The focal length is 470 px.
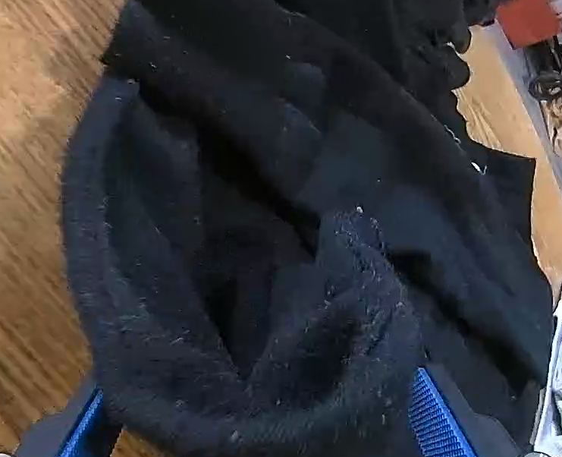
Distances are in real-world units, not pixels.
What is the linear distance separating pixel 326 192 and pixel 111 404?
14.8 cm

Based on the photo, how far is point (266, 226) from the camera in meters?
0.20

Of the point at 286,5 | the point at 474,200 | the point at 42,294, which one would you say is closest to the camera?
the point at 42,294

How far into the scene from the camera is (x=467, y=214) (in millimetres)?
292

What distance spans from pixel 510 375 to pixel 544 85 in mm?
1938

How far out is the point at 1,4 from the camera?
0.15 m

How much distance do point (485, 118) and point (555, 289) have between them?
9.12 inches

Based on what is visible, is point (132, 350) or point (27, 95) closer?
point (132, 350)

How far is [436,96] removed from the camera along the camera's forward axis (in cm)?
28.9

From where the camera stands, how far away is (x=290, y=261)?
0.674 ft

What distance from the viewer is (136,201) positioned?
0.15 m

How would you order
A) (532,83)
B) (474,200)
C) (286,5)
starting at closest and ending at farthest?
1. (286,5)
2. (474,200)
3. (532,83)

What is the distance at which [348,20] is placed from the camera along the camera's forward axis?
21.5 centimetres

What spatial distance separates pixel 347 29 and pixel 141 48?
0.352 ft

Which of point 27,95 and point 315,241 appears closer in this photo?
point 27,95

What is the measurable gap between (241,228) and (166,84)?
0.07 metres

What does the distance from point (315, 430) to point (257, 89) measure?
13.9 centimetres

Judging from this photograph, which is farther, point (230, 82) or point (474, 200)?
point (474, 200)

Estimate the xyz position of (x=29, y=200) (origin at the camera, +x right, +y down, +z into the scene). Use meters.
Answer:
(-0.089, -0.011, 0.149)

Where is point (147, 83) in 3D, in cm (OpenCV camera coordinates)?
(-5.0, -5.5, 16.5)

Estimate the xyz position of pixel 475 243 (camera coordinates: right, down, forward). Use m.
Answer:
(0.130, 0.009, 0.294)

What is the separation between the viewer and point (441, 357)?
0.873ft

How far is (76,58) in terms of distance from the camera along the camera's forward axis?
169mm
